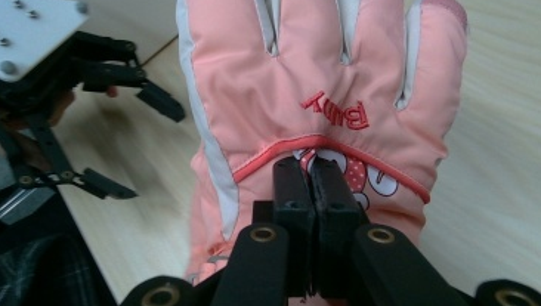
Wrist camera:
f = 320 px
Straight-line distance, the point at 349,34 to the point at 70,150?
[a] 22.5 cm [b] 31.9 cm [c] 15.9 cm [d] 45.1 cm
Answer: [b]
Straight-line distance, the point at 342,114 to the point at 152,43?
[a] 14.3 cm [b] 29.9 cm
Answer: [b]
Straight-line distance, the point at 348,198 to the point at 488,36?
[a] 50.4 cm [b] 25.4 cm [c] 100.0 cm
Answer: [b]
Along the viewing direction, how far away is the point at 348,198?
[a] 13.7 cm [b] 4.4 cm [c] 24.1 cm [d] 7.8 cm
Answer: [d]
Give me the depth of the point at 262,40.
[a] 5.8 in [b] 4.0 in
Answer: [b]
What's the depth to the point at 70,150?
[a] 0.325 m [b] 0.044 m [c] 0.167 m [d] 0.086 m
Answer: [a]
